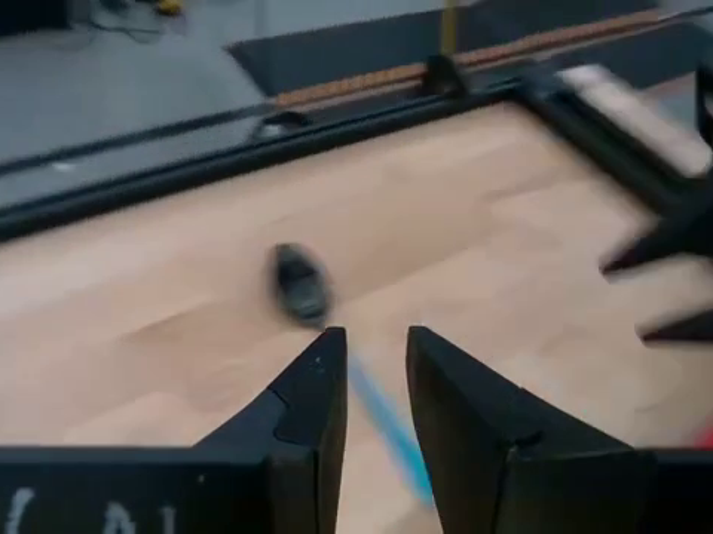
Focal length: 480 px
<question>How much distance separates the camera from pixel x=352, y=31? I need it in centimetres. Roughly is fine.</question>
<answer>223 cm</answer>
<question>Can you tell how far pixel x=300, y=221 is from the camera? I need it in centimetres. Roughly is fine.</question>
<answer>40 cm</answer>
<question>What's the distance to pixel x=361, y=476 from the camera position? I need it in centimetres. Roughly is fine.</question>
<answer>29 cm</answer>
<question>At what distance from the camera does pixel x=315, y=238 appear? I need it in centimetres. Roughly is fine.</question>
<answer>40 cm</answer>
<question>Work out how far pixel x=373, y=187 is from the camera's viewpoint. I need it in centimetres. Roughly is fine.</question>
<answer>44 cm</answer>
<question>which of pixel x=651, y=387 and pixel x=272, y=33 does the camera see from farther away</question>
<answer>Pixel x=272, y=33</answer>
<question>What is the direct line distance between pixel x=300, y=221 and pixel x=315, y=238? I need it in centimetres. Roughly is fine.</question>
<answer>2 cm</answer>
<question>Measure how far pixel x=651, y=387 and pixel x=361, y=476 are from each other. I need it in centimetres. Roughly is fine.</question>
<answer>23 cm</answer>
